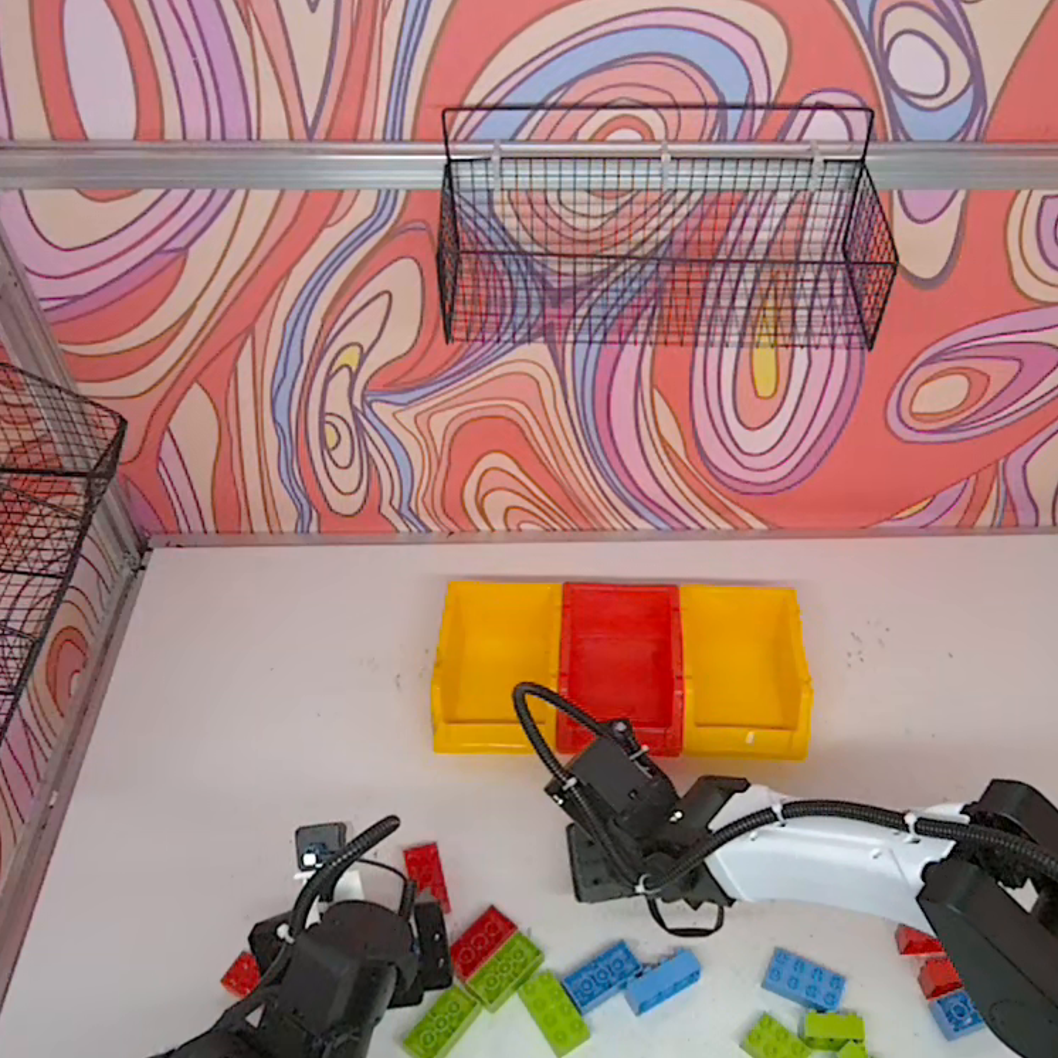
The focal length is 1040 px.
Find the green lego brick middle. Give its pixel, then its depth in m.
(560, 1023), 0.859 m
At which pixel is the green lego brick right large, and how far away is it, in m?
(783, 1051), 0.840 m
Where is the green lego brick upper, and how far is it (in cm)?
(508, 966), 88.3 cm
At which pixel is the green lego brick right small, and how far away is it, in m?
(841, 1030), 0.851 m
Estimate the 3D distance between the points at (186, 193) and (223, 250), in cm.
6.0
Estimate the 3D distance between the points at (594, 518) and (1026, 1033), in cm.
84.7
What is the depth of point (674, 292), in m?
1.056
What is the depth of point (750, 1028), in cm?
86.0
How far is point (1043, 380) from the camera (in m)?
1.139
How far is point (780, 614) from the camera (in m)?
1.093
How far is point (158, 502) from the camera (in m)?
1.243
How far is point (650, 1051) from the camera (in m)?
0.857
